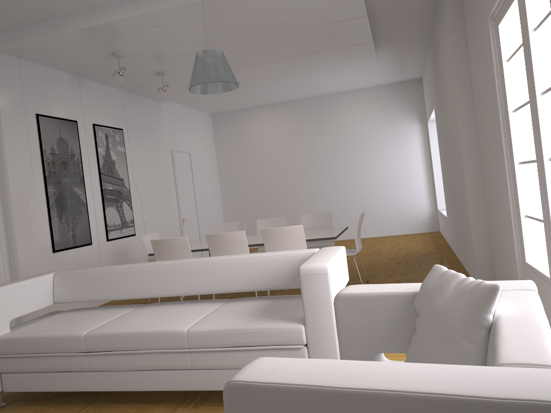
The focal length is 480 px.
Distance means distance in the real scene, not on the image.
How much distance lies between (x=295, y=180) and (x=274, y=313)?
8699 millimetres

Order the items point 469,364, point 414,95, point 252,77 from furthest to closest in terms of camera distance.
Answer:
point 414,95 > point 252,77 > point 469,364

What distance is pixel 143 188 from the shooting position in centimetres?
834

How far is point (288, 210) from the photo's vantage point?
38.5 feet

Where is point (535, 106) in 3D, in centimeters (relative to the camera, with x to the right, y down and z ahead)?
(162, -56, 297)

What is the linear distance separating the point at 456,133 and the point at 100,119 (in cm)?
514

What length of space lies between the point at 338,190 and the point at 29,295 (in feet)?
27.8

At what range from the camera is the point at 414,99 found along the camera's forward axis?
429 inches

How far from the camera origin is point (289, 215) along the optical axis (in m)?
11.8

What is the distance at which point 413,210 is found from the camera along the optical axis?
36.0 ft

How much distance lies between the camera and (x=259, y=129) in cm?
1186

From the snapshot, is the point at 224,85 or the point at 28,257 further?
the point at 28,257

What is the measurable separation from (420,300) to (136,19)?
451 centimetres

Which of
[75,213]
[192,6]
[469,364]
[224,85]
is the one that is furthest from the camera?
[75,213]

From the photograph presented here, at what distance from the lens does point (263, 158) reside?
38.9 feet

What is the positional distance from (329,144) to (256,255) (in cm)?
820

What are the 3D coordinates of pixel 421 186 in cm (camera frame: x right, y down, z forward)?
(333, -22, 1092)

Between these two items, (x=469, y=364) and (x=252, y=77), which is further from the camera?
(x=252, y=77)

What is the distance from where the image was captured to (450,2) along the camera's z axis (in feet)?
17.2

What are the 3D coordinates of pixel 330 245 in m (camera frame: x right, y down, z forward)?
(0.77, 0.69, 6.70)

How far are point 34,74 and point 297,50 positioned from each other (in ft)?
11.7

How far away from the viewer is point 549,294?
3.14 meters

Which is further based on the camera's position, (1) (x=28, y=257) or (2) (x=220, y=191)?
(2) (x=220, y=191)
